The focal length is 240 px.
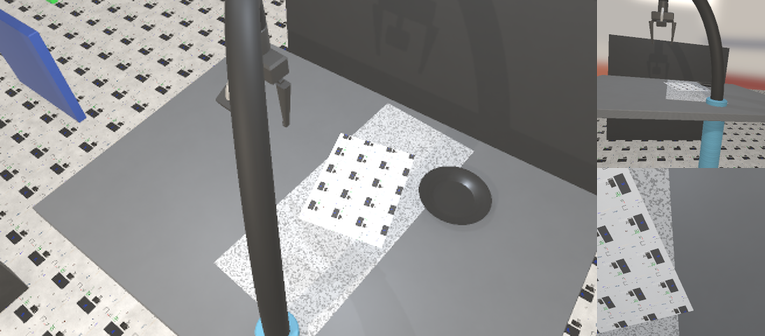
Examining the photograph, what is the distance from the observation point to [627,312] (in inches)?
18.21

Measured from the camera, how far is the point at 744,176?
12.58 inches

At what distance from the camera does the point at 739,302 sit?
428 millimetres

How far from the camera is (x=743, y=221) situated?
352 millimetres

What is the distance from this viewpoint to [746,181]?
1.060 feet

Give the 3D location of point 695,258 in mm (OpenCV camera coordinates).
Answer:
(24, 11, 392)

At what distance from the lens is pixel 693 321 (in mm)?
461

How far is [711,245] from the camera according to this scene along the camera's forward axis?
377 mm

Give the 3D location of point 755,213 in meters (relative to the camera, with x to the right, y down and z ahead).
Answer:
(0.109, -0.057, 0.344)

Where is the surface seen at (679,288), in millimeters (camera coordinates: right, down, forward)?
(-2, 63, 424)

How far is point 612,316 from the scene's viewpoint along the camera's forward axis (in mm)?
472

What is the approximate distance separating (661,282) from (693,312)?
0.09m

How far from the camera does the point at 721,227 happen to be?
36.0 cm
